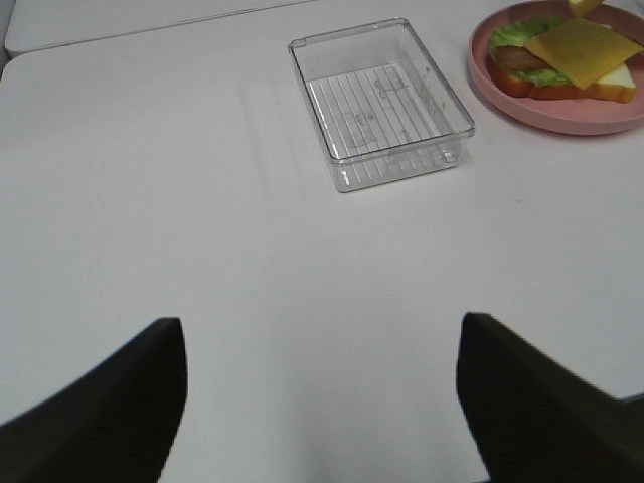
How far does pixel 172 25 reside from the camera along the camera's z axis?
0.658m

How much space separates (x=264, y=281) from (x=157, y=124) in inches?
9.43

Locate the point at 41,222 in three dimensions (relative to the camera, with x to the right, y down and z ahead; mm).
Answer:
(-258, 3, 465)

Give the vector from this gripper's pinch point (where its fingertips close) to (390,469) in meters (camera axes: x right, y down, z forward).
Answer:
(0.045, 0.127, 0.198)

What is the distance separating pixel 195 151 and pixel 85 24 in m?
0.313

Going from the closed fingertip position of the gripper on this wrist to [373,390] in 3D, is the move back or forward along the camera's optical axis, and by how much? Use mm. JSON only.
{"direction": "forward", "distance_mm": 229}

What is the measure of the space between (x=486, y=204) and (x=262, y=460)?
0.917 feet

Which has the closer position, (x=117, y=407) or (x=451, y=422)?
(x=117, y=407)

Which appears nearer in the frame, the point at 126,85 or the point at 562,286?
the point at 562,286

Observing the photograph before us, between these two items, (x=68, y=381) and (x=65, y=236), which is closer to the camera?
(x=68, y=381)

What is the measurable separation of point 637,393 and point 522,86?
1.007 ft

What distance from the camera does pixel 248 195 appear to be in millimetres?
470

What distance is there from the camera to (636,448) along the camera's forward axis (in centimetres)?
6.6

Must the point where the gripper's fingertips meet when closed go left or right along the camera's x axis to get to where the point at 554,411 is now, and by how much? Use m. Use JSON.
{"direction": "right", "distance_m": 0.037}

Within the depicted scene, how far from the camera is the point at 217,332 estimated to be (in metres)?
0.385

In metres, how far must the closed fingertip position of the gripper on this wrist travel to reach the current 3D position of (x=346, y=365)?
0.254

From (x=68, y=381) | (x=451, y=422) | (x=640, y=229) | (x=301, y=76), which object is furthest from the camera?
(x=301, y=76)

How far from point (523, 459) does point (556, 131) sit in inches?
17.97

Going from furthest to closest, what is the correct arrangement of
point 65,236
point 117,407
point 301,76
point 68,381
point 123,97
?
point 123,97, point 301,76, point 65,236, point 68,381, point 117,407

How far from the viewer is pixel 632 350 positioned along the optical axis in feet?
1.170

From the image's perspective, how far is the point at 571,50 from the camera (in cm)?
51.5

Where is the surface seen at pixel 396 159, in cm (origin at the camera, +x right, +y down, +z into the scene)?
(6.9, -5.4, 44.3)

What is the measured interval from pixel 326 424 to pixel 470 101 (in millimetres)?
363

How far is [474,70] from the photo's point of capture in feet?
1.722

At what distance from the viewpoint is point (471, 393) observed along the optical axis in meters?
0.112

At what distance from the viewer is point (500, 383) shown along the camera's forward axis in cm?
9.7

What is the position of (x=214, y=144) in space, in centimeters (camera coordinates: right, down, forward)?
(-10.9, -7.8, 51.5)
